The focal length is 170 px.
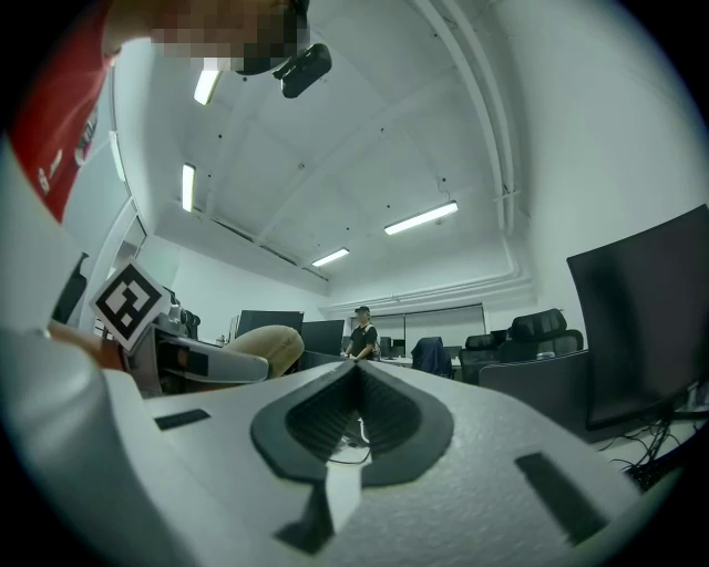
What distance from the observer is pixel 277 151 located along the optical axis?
1952 millimetres

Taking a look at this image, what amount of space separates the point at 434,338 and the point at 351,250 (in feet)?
10.251

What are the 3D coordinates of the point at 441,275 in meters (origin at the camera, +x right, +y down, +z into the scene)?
(1.735, -0.105, 3.166)

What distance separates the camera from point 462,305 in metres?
2.920

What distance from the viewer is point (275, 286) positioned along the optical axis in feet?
14.077

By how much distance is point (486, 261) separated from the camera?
2597 millimetres

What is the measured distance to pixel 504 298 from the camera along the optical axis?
2.369 metres

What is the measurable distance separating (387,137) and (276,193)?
2.096 m

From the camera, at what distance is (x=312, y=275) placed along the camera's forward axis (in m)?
5.307

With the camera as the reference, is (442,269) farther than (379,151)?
Yes

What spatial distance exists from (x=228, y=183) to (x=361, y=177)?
8.034ft

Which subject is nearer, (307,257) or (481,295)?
(481,295)

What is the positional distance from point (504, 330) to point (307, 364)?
278.7cm

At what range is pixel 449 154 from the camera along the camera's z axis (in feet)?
5.735

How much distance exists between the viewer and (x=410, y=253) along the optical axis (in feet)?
12.412

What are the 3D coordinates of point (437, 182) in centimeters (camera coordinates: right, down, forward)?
(120.3, -145.5, 212.6)

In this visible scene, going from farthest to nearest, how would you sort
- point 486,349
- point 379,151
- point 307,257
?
1. point 307,257
2. point 379,151
3. point 486,349

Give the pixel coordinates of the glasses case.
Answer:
(266,349)
